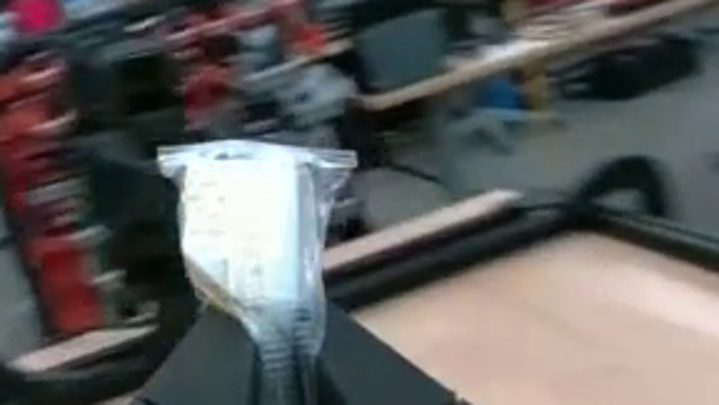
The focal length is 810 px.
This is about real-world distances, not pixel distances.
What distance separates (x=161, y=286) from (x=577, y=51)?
1.996 meters

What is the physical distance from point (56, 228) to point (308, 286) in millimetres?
2566

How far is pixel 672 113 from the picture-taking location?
4.279 meters

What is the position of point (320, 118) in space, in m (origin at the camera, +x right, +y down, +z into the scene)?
(-0.118, -0.235, 2.285)

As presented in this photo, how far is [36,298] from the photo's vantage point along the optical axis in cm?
251.9

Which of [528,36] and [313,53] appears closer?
[313,53]

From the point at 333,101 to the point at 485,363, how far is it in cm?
174.6

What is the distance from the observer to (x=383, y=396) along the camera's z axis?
0.076 metres

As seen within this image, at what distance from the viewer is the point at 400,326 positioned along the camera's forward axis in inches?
26.30

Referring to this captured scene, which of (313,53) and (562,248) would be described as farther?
(313,53)

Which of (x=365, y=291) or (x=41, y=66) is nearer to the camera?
(x=365, y=291)

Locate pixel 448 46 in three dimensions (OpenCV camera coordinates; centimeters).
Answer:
(24.6, -46.2, 247.2)

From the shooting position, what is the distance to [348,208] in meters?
2.421

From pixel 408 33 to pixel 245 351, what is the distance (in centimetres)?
231.7

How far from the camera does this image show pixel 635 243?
0.716 metres

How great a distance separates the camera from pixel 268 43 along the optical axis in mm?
2262

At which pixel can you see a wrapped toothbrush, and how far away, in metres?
[255,236], 0.106 metres

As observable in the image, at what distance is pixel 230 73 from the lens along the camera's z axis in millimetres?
2240
